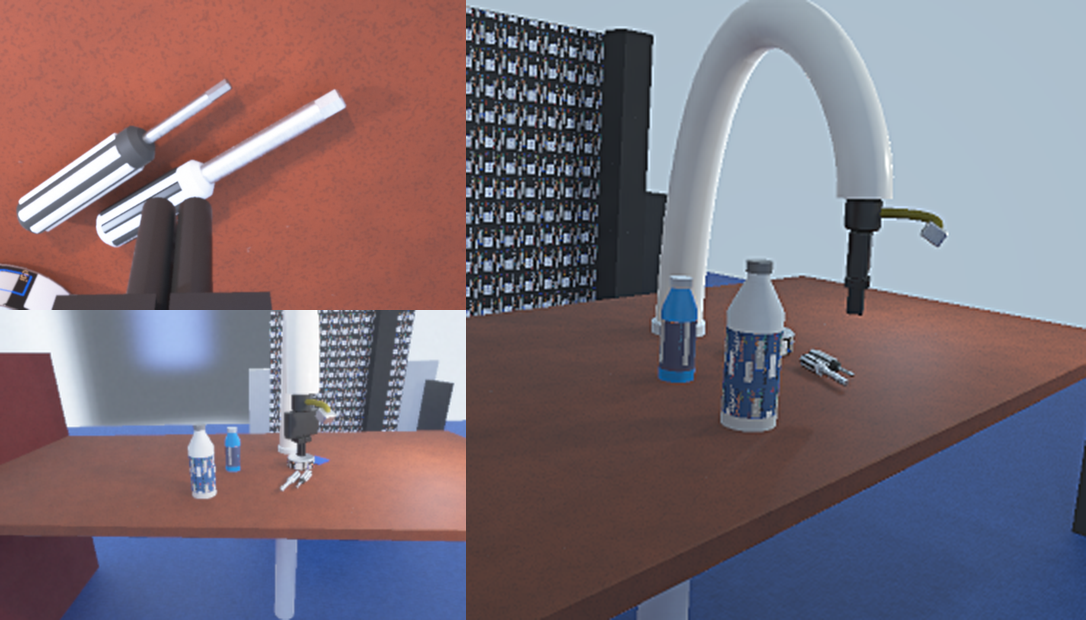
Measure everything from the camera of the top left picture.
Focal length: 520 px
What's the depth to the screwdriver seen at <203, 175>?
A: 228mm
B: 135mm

A

